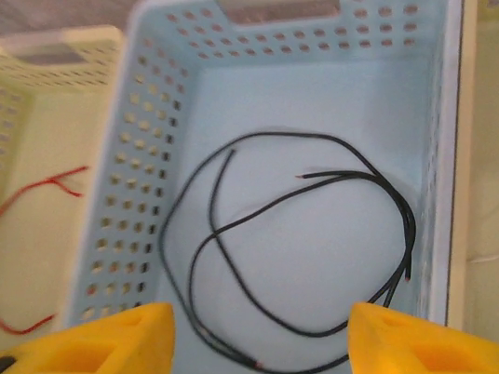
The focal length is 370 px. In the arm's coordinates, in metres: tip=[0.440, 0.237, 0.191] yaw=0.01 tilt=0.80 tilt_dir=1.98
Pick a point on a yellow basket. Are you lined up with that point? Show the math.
Yellow basket: at (15, 84)
Spot straight below the gripper: (354, 296)
Offset right in the picture ≈ -0.330 m
Offset up in the picture ≈ 0.211 m
Picture right, in the arm's axes = (cos(yaw), sin(yaw)) = (cos(0.01), sin(0.01)) = (1.000, 0.010)
Picture up, in the arm's axes = (-sin(yaw), cos(yaw)) = (-0.010, 1.000)
Move = offset right * picture right + offset up * picture up = -0.330 * (1.000, 0.010) + 0.211 * (-0.010, 1.000) = (-0.332, 0.208) m
New position = tip + move = (0.440, 0.237) + (-0.332, 0.208) = (0.108, 0.445) m
Distance to move = sqrt((-0.332)^2 + 0.208^2) = 0.392 m
Lined up (within 0.02 m)? 0.392 >= 0.02, so no
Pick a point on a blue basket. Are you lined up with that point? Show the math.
Blue basket: at (424, 74)
Spot straight below the gripper: (354, 296)
Offset right in the picture ≈ 0.060 m
Offset up in the picture ≈ 0.150 m
Picture right, in the arm's axes = (cos(yaw), sin(yaw)) = (cos(0.01), sin(0.01)) = (1.000, 0.010)
Picture up, in the arm's axes = (-sin(yaw), cos(yaw)) = (-0.010, 1.000)
Move = offset right * picture right + offset up * picture up = 0.060 * (1.000, 0.010) + 0.150 * (-0.010, 1.000) = (0.058, 0.151) m
New position = tip + move = (0.440, 0.237) + (0.058, 0.151) = (0.498, 0.388) m
Distance to move = sqrt(0.058^2 + 0.151^2) = 0.162 m
Lined up (within 0.02 m)? 0.162 >= 0.02, so no
